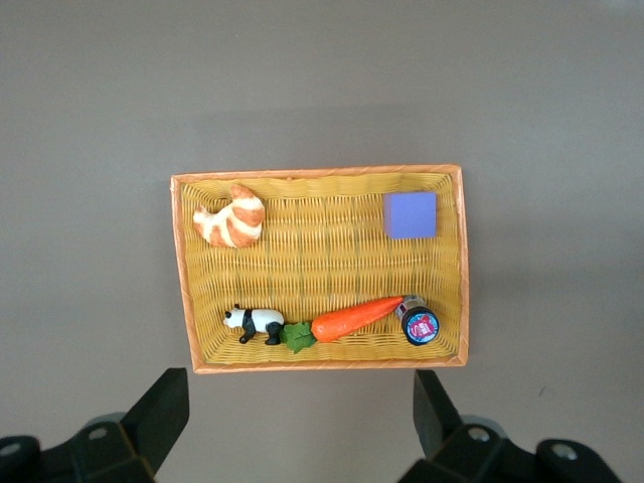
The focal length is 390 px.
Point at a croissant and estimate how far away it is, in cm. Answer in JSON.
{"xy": [233, 226], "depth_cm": 54.5}
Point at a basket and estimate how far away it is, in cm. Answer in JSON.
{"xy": [323, 257], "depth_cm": 59.8}
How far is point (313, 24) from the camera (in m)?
0.561
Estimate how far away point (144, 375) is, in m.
0.627
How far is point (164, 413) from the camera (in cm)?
12.8
